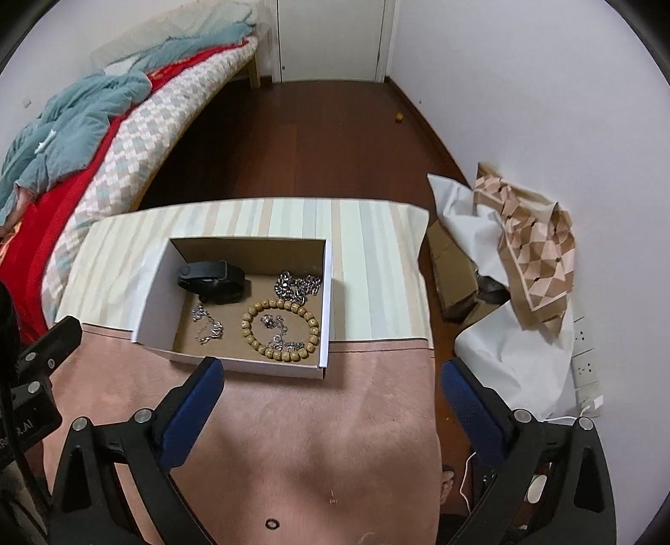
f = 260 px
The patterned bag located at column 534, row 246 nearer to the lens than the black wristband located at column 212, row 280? No
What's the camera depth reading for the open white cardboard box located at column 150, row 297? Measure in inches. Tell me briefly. Roughly 8.4 in from the viewpoint.
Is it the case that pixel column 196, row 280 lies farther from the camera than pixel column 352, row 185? No
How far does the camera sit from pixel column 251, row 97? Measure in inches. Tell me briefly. Pixel column 251, row 97 sits about 62.0 in away.
